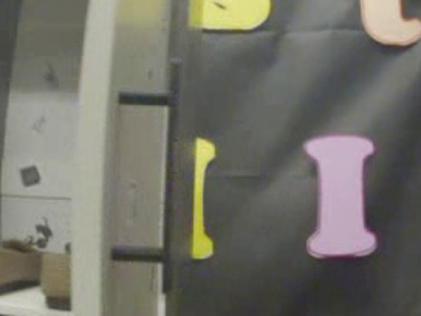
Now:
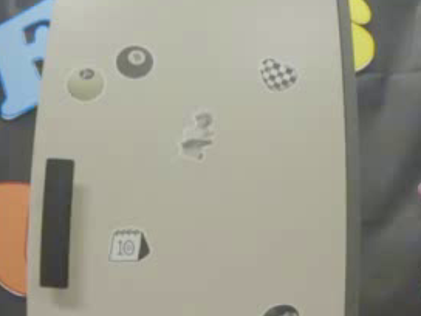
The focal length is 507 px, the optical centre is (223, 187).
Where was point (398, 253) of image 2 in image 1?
[281, 211]
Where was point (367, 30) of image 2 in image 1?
out of view
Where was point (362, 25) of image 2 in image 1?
out of view
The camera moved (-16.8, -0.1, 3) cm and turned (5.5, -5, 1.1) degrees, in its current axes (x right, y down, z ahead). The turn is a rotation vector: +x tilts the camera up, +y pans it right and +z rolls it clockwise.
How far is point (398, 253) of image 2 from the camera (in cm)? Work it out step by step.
In image 1: (281, 211)
Lens distortion: too large to triangulate
Depth: about 113.0 cm
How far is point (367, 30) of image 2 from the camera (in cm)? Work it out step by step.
In image 1: out of view, so can't triangulate
Depth: about 122.5 cm
